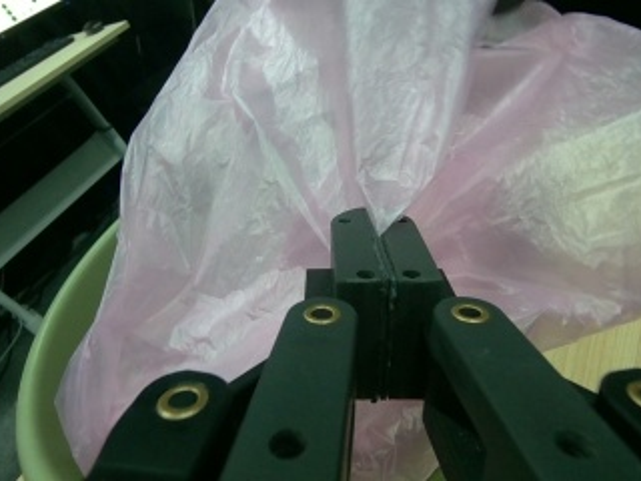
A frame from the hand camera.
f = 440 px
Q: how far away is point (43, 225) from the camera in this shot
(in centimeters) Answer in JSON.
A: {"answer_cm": 172.2}
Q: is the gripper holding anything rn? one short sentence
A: Yes, its closed jaws are pinching a thin pink plastic bag.
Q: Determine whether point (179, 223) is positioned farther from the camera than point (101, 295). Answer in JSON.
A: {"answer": false}
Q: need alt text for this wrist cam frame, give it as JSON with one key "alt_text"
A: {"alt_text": "Black robot gripper pinching a thin pink plastic bag, with a pale green rounded rim at the left and a desk in the background"}
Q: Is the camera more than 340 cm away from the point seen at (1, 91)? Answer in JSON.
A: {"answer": false}
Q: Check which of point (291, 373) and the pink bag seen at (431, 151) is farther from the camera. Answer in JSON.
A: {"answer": "pink bag seen at (431, 151)"}
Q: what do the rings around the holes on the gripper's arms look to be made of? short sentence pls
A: They look like brass or another gold-coloured metal.
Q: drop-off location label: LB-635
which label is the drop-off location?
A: LB-635
